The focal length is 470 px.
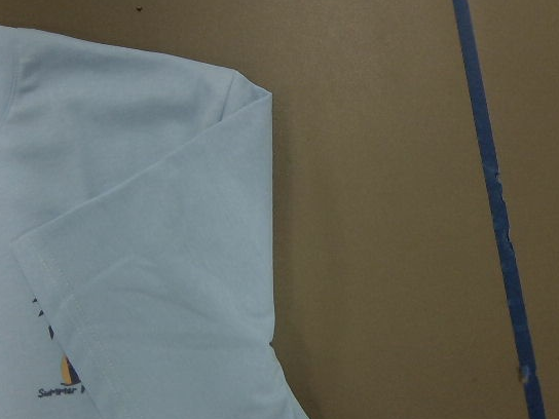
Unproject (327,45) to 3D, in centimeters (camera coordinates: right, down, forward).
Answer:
(3.2, -11.0, 32.0)

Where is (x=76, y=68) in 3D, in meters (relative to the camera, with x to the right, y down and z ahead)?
(-0.136, -0.095, 0.316)

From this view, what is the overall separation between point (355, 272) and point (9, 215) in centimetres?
22.5

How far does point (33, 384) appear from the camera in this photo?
11.48 inches

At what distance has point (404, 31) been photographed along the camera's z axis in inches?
12.66

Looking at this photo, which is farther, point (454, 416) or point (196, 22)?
point (196, 22)

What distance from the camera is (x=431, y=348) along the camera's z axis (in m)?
0.30

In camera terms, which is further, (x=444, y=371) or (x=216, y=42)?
(x=216, y=42)

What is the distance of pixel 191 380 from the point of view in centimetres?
29.3

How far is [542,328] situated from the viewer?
0.30 m

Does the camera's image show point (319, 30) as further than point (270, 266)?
Yes

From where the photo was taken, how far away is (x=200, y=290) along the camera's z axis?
0.983ft

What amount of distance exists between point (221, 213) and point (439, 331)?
0.512 ft

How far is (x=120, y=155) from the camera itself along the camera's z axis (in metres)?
0.31

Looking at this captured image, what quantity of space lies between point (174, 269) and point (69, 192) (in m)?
0.09

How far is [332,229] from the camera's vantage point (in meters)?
0.31

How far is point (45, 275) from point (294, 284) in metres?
0.16

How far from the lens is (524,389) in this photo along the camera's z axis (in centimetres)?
29.5

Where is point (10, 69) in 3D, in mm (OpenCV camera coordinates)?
(-180, -94, 315)

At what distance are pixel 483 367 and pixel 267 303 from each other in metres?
0.14

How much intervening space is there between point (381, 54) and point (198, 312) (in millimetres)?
208
